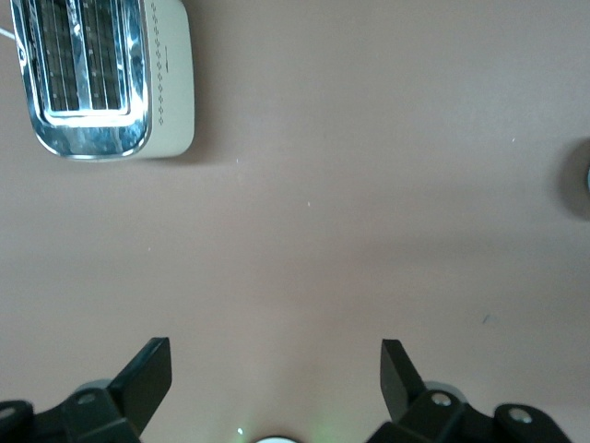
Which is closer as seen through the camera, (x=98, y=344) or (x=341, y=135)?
(x=341, y=135)

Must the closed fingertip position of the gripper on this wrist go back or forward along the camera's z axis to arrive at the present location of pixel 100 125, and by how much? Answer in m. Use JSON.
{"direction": "forward", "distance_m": 0.256}

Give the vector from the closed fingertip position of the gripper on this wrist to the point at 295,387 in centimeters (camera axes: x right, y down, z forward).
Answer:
(0.6, 24.1, 50.3)

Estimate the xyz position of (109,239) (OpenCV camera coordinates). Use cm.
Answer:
(-33.6, 2.5, 63.3)

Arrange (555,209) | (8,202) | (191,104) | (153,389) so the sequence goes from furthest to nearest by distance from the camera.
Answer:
1. (8,202)
2. (555,209)
3. (191,104)
4. (153,389)

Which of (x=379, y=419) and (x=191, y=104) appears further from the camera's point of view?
(x=379, y=419)

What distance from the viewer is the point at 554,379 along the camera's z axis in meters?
0.635

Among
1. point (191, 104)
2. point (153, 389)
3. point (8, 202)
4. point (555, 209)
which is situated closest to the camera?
point (153, 389)

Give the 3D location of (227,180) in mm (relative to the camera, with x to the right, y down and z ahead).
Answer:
(-119, -76, 600)

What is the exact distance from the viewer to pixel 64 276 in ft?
2.138

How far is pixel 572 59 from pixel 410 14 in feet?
0.833

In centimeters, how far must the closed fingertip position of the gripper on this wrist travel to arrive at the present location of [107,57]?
43.8

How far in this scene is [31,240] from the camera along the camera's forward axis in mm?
642

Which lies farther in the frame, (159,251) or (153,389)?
(159,251)

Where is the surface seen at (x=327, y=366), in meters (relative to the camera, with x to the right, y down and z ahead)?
(0.055, 0.260, 0.656)

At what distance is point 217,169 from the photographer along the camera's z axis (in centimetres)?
59.8

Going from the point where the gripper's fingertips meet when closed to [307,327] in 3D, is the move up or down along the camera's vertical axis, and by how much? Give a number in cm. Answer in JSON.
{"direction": "down", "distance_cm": 12.1}

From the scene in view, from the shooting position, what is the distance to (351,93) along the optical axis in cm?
56.3

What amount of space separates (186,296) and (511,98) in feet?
2.073

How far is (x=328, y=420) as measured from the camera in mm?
677

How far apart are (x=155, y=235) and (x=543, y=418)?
0.620m

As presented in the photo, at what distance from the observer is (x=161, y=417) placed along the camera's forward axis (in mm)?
697

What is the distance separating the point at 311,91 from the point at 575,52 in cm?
40.1

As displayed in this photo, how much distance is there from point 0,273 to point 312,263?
58.0 cm

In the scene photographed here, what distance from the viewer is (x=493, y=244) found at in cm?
59.5

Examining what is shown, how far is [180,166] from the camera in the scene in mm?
600

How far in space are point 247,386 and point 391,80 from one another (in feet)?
1.948
